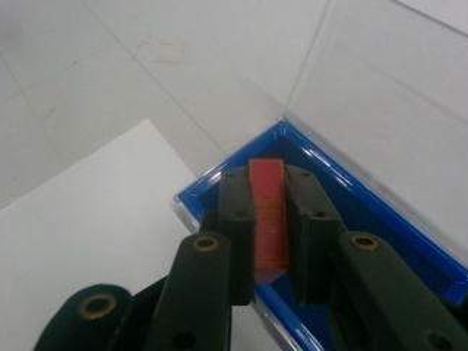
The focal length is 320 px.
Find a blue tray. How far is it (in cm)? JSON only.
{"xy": [373, 220], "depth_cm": 16.7}
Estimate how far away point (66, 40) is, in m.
0.29
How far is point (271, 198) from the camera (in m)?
0.10
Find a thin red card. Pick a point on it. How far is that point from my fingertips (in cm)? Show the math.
Where the fingertips would meet: at (261, 193), depth ~ 11.2 cm
Thin red card: at (268, 212), depth ~ 9.4 cm
Forward = object depth - fingertip depth = 9.4 - 11.2 = -1.8 cm
Right of the fingertips ~ 0.1 cm
Down from the fingertips ~ 0.5 cm
Distance = sqrt(forward**2 + right**2 + down**2) = sqrt((-1.8)**2 + 0.1**2 + 0.5**2) = 1.9 cm
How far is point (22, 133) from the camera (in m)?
0.24
